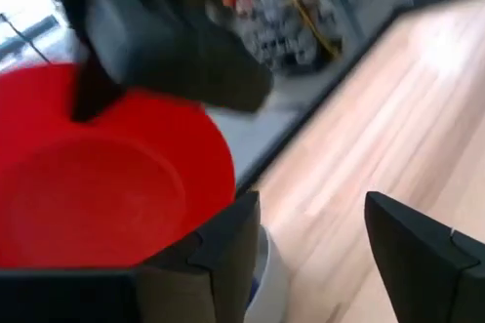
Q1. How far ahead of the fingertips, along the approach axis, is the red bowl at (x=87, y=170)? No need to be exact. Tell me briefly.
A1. 7 cm.

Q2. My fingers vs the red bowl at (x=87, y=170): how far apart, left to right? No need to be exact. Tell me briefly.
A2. From here, 12 cm left.

